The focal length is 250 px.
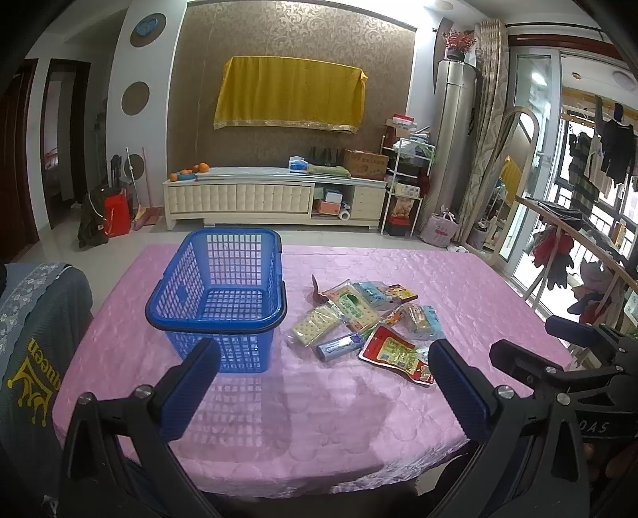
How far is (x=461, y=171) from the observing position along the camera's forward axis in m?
1.784

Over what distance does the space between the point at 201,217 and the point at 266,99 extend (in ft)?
3.316

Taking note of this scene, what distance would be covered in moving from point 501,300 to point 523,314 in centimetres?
8.6

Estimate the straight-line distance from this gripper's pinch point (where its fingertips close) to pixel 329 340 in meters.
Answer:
0.283

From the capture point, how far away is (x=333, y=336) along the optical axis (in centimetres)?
40.9

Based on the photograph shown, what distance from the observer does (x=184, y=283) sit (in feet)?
1.171

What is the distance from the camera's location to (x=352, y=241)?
175.4 centimetres

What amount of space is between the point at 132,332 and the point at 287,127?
184.1 cm

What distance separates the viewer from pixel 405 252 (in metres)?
0.738

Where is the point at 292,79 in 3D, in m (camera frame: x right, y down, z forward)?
(-0.230, -1.409, 1.434)

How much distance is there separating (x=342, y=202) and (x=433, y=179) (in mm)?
791

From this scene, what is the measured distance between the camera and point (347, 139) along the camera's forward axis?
6.035 ft

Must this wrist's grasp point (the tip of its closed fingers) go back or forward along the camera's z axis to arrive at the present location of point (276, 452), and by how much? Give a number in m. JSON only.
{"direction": "forward", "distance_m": 0.095}

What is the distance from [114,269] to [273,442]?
59.15 inches

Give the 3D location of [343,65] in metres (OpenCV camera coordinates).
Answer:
(0.163, -1.584, 1.428)

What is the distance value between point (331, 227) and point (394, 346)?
159.2 centimetres

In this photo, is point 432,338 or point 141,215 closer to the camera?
point 432,338

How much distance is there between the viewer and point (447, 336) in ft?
1.412

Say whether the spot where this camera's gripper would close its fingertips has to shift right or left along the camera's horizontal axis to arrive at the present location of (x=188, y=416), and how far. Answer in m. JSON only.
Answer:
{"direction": "left", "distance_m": 0.051}

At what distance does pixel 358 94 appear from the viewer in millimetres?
1568

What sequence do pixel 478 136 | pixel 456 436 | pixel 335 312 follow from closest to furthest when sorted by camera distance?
pixel 456 436
pixel 335 312
pixel 478 136

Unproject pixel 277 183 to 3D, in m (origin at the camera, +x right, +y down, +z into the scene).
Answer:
(-0.311, -0.582, 1.605)

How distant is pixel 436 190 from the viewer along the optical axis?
1.807m

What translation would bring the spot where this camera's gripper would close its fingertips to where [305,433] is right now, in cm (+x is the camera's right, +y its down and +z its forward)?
(-2.1, 17.4, 12.4)

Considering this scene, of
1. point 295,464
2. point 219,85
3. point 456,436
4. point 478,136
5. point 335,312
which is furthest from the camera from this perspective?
point 478,136

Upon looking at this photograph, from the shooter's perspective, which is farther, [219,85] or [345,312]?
[219,85]

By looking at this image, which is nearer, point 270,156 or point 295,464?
point 295,464
